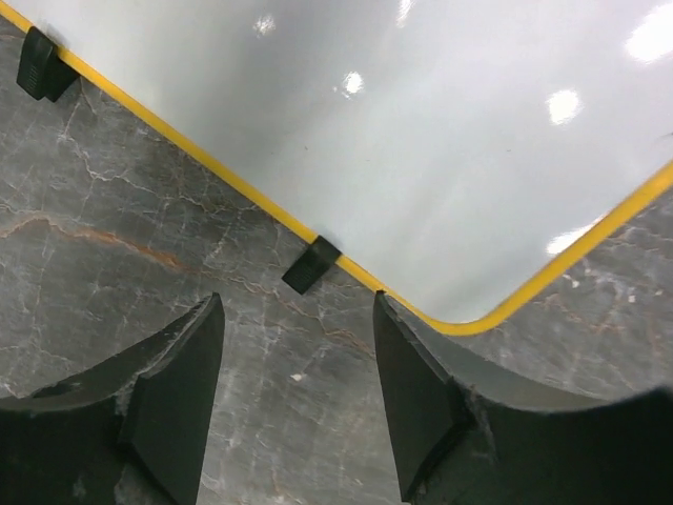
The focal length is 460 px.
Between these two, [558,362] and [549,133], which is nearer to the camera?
[549,133]

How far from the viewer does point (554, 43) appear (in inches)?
5.72

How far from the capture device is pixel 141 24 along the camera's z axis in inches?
7.10

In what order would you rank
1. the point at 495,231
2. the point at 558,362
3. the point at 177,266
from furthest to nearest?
the point at 558,362 → the point at 177,266 → the point at 495,231

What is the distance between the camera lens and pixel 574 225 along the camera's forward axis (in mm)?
168

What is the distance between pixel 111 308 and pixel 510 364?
201 millimetres

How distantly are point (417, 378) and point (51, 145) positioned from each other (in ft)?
0.713

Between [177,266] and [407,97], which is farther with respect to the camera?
[177,266]

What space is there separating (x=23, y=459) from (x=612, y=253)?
27.2 cm

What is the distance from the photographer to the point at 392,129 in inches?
6.76

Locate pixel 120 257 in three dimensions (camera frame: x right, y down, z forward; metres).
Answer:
(-0.107, 0.002, 0.217)

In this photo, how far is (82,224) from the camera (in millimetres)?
216

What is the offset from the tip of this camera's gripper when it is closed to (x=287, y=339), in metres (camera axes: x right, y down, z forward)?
(-0.012, 0.026, 0.075)

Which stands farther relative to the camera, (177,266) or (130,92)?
(177,266)

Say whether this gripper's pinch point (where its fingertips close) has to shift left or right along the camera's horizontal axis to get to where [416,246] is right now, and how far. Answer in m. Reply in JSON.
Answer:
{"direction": "right", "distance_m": 0.045}

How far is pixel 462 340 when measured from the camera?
23.4cm

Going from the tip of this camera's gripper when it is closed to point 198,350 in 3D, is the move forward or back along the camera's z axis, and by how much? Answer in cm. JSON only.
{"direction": "back", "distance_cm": 3.9}

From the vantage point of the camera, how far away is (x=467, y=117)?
6.38 inches

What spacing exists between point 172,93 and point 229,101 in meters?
0.027

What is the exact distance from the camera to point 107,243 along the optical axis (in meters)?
0.217

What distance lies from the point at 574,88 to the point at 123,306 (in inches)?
8.13

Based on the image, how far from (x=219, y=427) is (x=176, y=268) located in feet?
0.262

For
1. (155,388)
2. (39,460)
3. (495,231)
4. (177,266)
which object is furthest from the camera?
(177,266)

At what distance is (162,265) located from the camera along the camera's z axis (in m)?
0.219

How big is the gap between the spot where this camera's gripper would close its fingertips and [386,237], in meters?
0.059

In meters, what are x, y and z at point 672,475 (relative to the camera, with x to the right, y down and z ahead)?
(0.025, 0.017, 0.036)

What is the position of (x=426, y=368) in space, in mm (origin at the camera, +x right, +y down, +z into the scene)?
(17, 22, 89)
